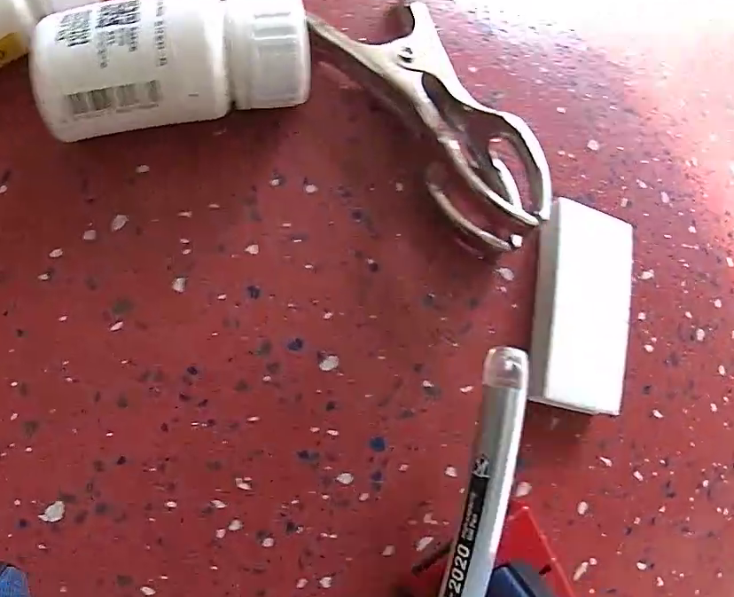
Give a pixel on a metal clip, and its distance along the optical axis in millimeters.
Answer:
(447, 108), 122 millimeters

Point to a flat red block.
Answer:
(529, 555)

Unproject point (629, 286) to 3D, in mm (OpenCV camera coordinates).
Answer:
(67, -6, 127)

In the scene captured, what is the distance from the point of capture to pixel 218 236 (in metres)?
0.117

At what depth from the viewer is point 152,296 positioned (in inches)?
4.38

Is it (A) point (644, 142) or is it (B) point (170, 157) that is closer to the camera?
(B) point (170, 157)

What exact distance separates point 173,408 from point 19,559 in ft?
0.170

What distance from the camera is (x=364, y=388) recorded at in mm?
117

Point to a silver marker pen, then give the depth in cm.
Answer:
(465, 577), 9.0 cm

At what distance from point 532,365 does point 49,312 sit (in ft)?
0.364

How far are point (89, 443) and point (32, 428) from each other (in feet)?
0.046

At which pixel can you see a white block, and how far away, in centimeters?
(579, 313), 12.2 centimeters

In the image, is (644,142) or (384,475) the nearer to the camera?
(384,475)

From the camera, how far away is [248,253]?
11.7cm

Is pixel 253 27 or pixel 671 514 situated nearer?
pixel 253 27

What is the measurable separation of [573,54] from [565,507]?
129mm

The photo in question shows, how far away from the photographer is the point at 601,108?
0.481ft

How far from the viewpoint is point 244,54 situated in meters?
0.103

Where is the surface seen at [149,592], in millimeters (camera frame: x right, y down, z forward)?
(-46, 63, 99)

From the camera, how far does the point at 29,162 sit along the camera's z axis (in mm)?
111

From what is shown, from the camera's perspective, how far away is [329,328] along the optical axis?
118 mm
